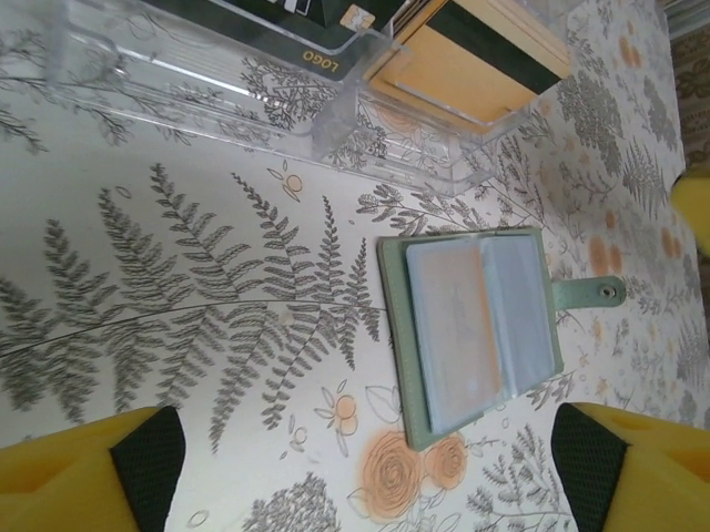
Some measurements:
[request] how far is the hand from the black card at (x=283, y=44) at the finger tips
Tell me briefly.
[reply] The black card at (x=283, y=44) sits 132 mm from the gripper's fingertips.
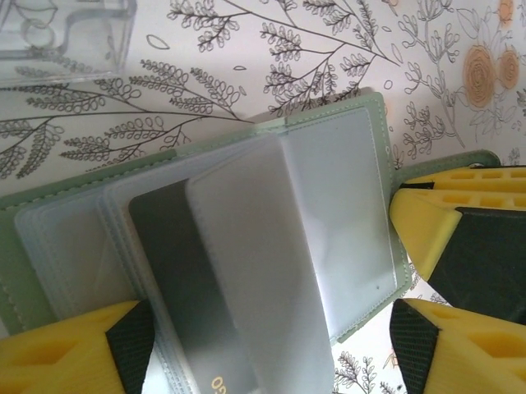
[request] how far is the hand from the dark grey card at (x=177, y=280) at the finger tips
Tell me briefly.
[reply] The dark grey card at (x=177, y=280) sits 29 mm from the gripper's fingertips.
